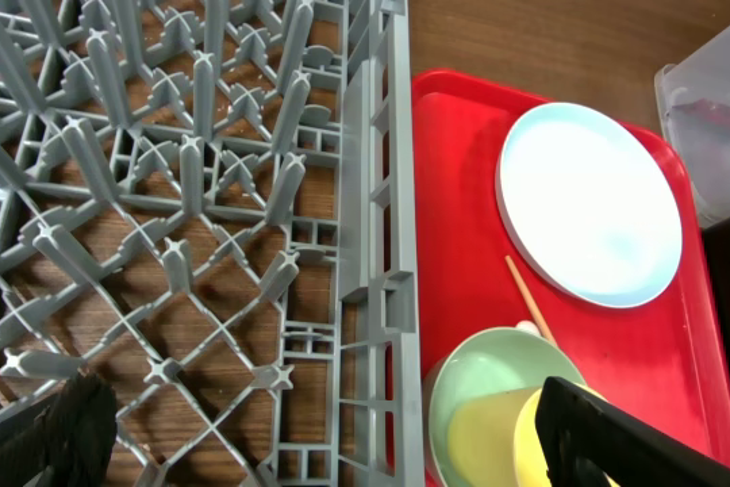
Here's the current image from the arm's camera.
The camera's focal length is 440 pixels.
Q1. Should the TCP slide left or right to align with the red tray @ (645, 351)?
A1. right

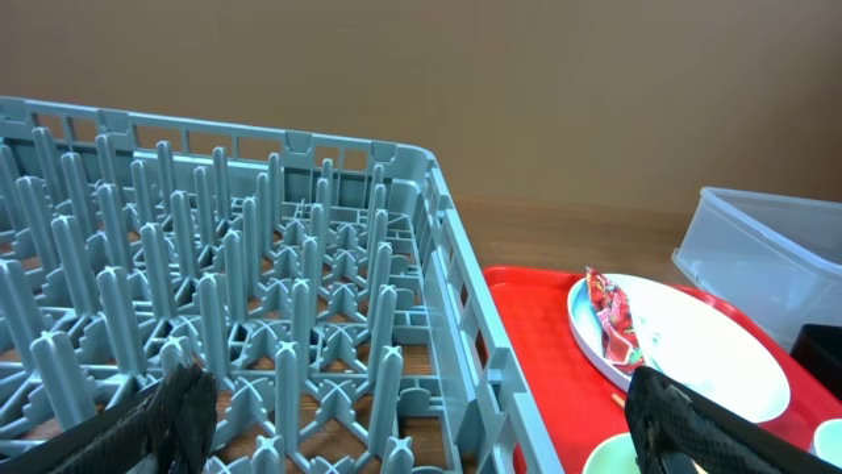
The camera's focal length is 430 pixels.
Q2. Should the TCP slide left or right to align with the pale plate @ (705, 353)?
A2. right

